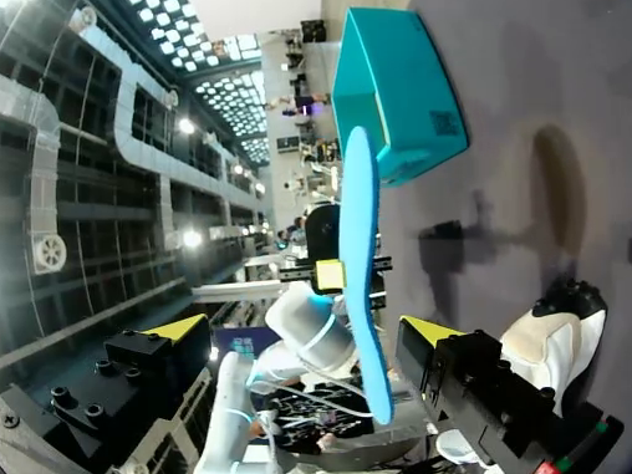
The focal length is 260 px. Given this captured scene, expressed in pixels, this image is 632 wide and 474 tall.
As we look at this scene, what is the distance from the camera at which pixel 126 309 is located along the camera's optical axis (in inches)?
171.39

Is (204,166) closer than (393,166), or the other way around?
(393,166)

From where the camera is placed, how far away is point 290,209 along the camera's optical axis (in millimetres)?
6937

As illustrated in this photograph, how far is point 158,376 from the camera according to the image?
0.212ft

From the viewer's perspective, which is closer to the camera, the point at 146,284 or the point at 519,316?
the point at 519,316

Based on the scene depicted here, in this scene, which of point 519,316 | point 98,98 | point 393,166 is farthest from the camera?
point 98,98

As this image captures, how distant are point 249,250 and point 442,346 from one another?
7.696m

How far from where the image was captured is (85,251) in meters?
3.434

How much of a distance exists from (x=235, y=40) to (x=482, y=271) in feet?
24.765

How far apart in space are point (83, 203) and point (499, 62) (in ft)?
18.223

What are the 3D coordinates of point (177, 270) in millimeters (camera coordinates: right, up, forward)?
(-3689, -934, 6278)

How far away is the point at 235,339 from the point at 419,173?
181.8 cm

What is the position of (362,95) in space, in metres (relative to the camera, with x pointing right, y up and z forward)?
(0.144, 0.422, 0.694)

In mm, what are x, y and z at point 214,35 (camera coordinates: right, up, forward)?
(-2158, 4355, 4116)

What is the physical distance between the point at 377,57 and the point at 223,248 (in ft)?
24.547

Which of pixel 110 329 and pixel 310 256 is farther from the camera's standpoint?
pixel 110 329

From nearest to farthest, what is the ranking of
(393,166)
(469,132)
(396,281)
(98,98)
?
(469,132), (393,166), (396,281), (98,98)

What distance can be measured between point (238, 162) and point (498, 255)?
25.811ft

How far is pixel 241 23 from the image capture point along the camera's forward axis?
3879 millimetres

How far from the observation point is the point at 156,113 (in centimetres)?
526.7

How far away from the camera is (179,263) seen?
6.337 m

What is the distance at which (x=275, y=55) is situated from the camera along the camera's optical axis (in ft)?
19.554

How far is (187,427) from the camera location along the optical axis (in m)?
4.377
